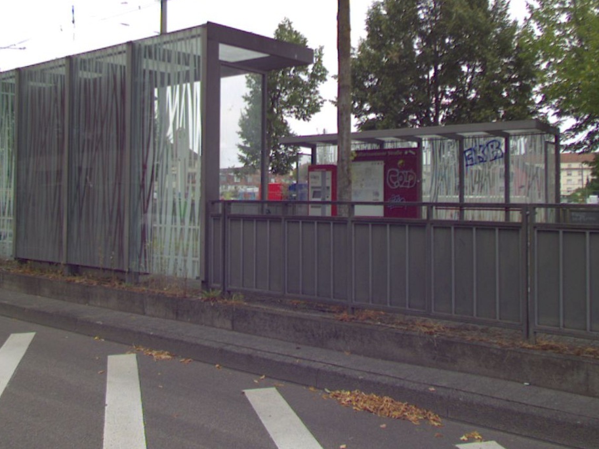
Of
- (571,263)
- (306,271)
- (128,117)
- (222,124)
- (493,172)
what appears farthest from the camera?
(493,172)

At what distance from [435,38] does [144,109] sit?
23.0m

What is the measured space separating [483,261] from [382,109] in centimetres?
2779

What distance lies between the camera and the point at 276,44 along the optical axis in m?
7.28

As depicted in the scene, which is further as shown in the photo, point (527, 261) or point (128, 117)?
point (128, 117)

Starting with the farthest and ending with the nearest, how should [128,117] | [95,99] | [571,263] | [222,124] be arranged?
1. [95,99]
2. [128,117]
3. [222,124]
4. [571,263]

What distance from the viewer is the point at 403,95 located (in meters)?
29.1

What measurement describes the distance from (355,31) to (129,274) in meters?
3.50

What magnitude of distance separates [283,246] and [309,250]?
273 mm

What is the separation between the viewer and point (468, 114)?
2914 cm

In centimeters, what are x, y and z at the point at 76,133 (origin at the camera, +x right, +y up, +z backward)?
(-275, 109, -781)

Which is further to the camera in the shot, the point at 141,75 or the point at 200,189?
the point at 141,75

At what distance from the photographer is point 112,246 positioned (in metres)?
7.46

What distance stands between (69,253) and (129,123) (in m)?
1.90

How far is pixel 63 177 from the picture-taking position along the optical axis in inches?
306

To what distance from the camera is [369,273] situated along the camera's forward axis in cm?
537

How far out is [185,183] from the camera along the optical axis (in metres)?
6.55

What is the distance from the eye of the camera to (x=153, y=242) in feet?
22.3

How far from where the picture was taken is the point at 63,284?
300 inches

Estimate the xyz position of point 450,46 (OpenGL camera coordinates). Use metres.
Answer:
(6.62, 7.69, -29.26)

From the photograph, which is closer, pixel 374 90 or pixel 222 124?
pixel 222 124

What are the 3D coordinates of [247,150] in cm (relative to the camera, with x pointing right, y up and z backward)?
(-292, 400, -3600)

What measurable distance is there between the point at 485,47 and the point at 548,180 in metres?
13.3
